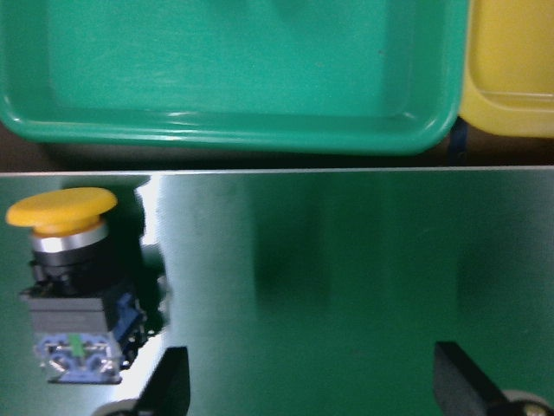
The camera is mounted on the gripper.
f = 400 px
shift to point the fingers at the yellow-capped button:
left 94 mm, up 58 mm
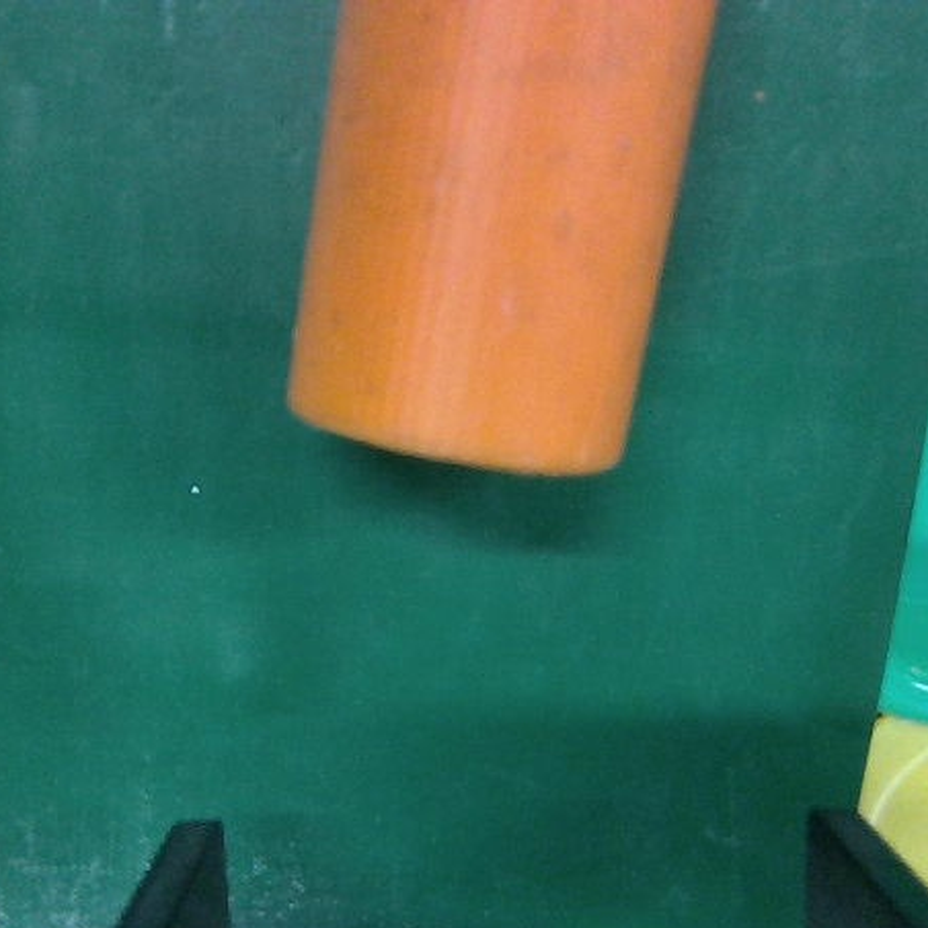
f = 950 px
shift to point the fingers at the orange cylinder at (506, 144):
left 4 mm, up 104 mm
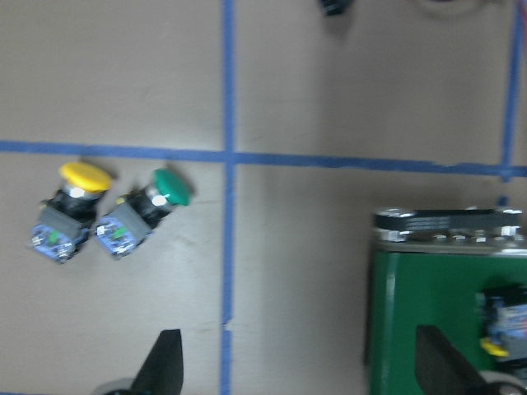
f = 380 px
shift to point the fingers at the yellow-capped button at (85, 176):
left 166 mm, up 59 mm
